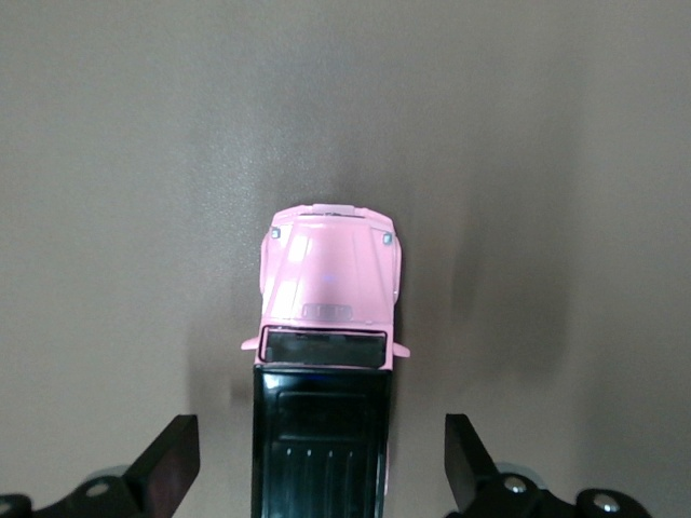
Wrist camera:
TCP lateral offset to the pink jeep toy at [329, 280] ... right 0.004 m
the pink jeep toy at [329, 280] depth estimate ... 0.145 m
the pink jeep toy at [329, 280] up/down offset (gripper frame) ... up 0.058 m
